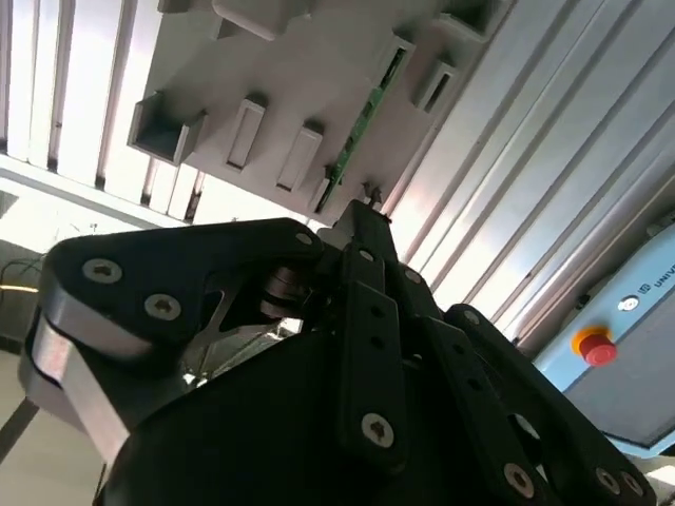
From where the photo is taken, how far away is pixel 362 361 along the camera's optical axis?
79 millimetres

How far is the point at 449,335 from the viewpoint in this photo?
0.334 ft

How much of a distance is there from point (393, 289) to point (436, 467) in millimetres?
61

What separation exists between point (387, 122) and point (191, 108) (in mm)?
151

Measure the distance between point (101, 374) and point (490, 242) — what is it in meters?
0.37

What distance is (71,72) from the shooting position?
0.31 m

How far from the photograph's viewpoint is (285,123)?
322mm

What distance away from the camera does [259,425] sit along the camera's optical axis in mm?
66

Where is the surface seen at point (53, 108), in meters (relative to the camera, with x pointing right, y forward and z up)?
(-0.224, 0.328, 0.113)

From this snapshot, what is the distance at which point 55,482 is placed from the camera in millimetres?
1391

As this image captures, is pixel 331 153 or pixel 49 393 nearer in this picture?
pixel 49 393

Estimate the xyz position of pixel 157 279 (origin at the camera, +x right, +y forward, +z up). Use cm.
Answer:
(-3.4, 8.0, -0.6)

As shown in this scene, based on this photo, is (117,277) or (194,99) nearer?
(117,277)

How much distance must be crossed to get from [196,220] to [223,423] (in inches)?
13.24

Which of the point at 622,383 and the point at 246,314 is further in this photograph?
the point at 622,383

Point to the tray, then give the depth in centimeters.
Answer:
(306, 75), 30.4 centimeters

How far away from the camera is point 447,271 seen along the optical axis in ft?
1.33

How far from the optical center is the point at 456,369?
89 millimetres
